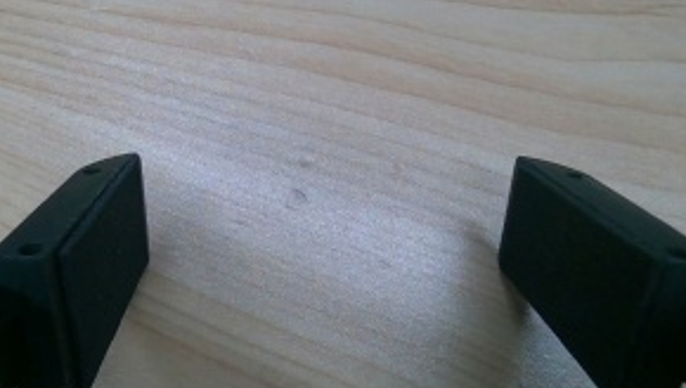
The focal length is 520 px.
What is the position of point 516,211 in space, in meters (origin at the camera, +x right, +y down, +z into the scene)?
(0.030, 0.003, 0.093)

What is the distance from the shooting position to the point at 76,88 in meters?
0.12

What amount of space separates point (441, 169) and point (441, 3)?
0.05 m

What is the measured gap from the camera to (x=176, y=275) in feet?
0.33

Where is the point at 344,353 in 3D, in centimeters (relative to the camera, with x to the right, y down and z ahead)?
(0.0, 3.0, 9.8)

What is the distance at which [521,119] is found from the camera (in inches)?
4.97

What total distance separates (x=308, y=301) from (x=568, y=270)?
4.6 centimetres

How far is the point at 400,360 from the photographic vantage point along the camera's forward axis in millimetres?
99

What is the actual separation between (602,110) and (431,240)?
5.6cm

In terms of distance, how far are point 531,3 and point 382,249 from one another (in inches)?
3.28

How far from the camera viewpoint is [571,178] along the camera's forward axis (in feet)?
0.28

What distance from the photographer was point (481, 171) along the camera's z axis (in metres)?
0.12

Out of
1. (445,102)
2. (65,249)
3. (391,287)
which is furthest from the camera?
(445,102)

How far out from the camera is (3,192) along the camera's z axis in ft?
0.34

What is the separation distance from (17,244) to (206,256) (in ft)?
0.15

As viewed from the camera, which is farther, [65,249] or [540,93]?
[540,93]

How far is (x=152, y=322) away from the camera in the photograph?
9.6 cm

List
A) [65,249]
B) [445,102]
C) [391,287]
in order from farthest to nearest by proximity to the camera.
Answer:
1. [445,102]
2. [391,287]
3. [65,249]

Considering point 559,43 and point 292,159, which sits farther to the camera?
point 559,43

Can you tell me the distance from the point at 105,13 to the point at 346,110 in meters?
0.07

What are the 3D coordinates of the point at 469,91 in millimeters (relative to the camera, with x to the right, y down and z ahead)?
(30, -25, 128)

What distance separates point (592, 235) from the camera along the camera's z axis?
0.08 metres
